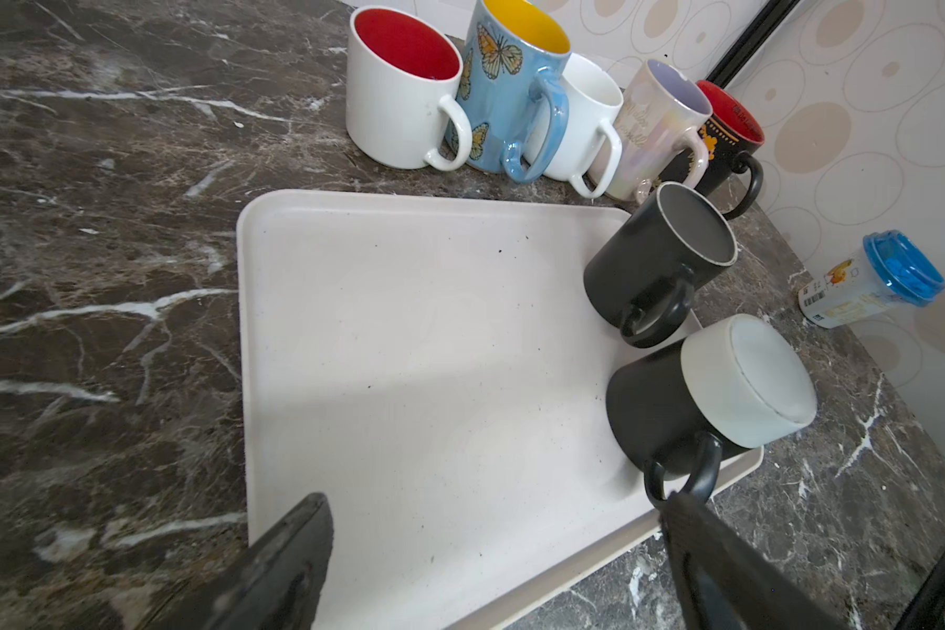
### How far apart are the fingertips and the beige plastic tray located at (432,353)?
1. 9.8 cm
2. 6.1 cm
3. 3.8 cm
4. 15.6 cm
4.

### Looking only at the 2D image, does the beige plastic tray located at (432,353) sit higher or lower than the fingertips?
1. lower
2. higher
2.

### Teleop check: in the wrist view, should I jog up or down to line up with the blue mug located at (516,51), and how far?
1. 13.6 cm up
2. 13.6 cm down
1.

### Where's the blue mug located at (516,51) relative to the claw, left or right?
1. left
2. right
2.

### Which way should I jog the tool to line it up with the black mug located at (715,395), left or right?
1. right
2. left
1.

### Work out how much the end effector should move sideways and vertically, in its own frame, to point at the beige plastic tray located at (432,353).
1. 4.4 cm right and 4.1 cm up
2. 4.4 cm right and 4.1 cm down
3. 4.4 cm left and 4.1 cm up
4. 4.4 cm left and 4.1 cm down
4.

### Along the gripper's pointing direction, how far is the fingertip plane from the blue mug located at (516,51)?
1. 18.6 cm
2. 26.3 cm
2.

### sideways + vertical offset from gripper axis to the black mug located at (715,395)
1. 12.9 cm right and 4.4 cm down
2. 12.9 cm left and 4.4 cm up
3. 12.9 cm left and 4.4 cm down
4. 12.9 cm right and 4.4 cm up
1.

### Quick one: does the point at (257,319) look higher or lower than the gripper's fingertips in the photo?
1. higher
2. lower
1.

